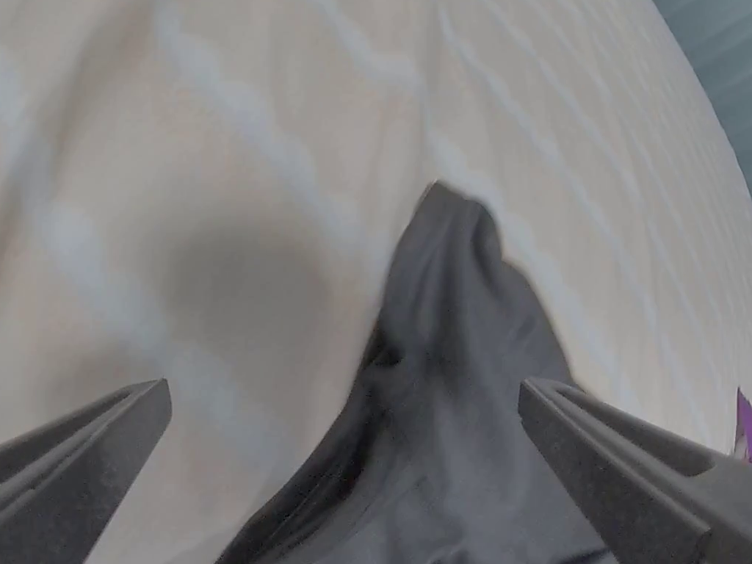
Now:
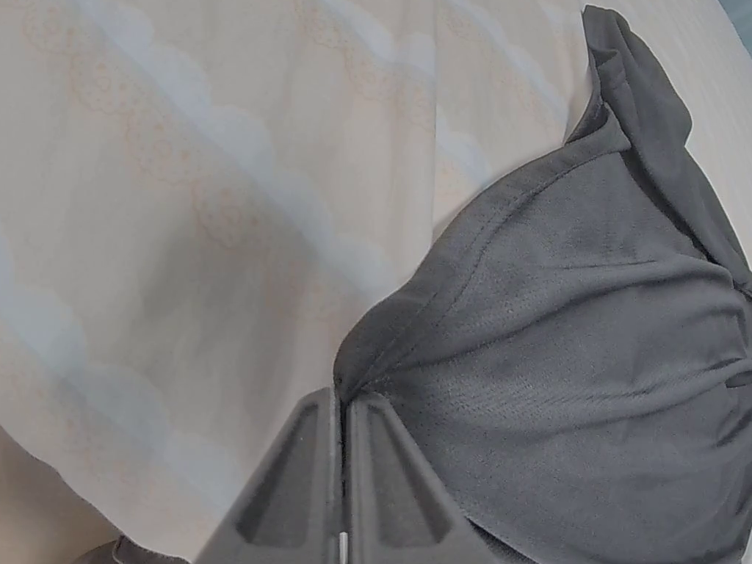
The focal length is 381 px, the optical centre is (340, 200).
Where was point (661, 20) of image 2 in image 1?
[606, 145]
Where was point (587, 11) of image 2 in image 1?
[426, 196]
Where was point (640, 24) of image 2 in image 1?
[560, 170]
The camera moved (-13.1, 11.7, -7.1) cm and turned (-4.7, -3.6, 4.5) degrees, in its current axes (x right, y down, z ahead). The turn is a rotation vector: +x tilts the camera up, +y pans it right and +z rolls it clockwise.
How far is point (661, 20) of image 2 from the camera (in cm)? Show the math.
Same point in image 1: (606, 145)
Lens distortion: too large to triangulate
Estimated depth: about 32.2 cm
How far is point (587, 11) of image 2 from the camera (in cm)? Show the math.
Same point in image 1: (426, 196)
Lens distortion: too large to triangulate
Estimated depth: about 22.4 cm
